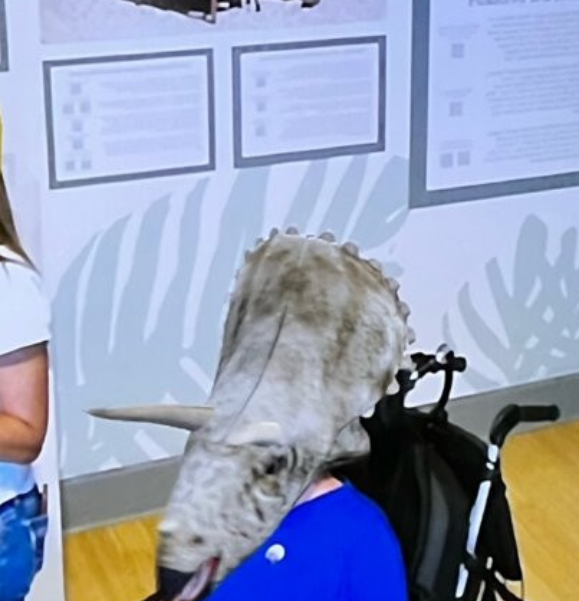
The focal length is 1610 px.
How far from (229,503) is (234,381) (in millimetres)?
145

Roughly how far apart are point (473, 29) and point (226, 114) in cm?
63

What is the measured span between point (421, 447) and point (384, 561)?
359 millimetres

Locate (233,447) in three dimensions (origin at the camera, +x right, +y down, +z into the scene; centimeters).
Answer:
(-6, 17, 183)

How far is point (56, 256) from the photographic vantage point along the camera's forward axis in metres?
3.48

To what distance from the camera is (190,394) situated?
374 centimetres

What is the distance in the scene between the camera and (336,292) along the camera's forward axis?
6.30ft

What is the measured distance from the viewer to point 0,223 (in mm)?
2092

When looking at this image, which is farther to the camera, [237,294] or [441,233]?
[441,233]

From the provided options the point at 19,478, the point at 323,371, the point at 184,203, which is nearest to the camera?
the point at 323,371

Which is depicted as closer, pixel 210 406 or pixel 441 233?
pixel 210 406

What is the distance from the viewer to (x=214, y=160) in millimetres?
3550

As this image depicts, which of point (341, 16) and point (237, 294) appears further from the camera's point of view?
point (341, 16)

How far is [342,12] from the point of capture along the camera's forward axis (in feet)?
11.7

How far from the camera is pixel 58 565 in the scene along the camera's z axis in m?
3.10

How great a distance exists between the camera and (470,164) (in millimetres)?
3835

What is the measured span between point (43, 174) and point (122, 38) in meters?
0.33

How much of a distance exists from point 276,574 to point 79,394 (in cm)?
165

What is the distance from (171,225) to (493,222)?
0.84 metres

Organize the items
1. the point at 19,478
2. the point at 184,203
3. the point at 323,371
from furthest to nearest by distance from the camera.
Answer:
the point at 184,203, the point at 19,478, the point at 323,371

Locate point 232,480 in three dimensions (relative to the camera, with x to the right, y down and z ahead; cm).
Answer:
(-7, 21, 183)

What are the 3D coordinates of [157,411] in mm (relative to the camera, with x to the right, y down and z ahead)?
(-164, 139, 1997)

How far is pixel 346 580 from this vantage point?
203 centimetres
